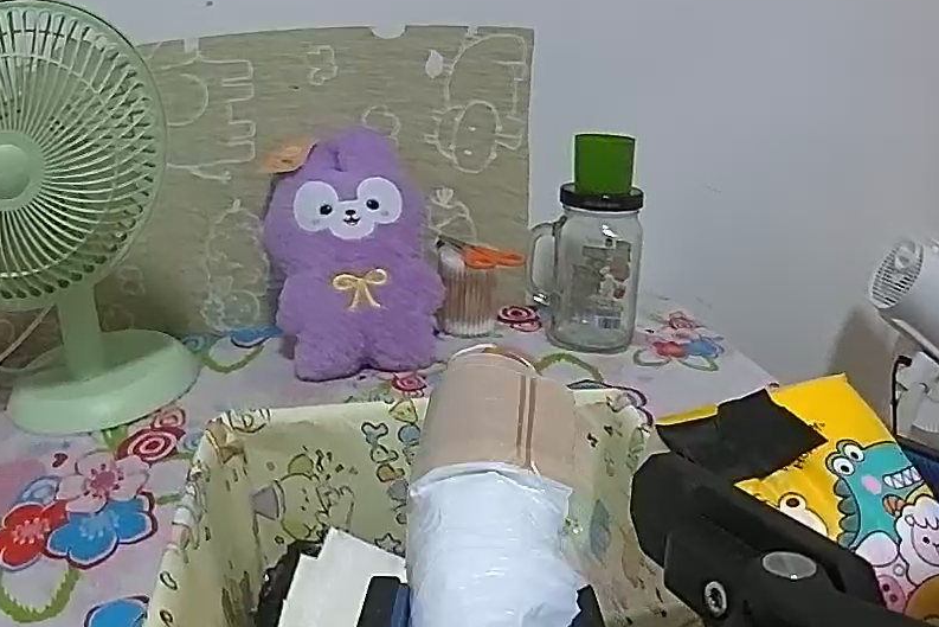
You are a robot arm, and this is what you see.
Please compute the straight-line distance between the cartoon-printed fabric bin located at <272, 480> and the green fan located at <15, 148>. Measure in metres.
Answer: 0.272 metres
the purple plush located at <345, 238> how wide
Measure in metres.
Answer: 0.123 metres
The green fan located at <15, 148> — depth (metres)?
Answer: 0.363 metres
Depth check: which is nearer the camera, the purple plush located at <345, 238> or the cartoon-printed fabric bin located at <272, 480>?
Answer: the cartoon-printed fabric bin
